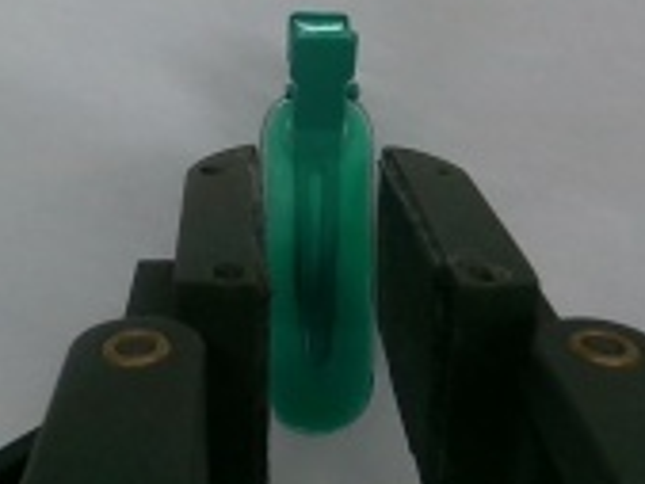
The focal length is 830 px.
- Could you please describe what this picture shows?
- A glossy green object with rounded ends and a narrow block-like top sits between the two dark jaws of a gripper, against a plain pale grey background.
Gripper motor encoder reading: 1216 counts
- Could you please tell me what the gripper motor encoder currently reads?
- The gripper motor encoder reads 1216 counts.
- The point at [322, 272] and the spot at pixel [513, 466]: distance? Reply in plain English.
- The distance of the point at [322, 272] from the spot at pixel [513, 466] is about 2.9 centimetres.
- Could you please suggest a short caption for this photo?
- Green object between gripper jaws
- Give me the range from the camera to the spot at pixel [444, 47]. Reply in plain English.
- The camera sees the spot at pixel [444, 47] at a depth of 12.9 centimetres.
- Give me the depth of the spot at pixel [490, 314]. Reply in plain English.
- In this image, the depth of the spot at pixel [490, 314] is roughly 7.7 centimetres.
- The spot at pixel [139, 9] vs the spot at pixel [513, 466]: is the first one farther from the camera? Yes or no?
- Yes
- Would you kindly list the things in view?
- Green rounded object, dark gripper jaws, pale grey surface
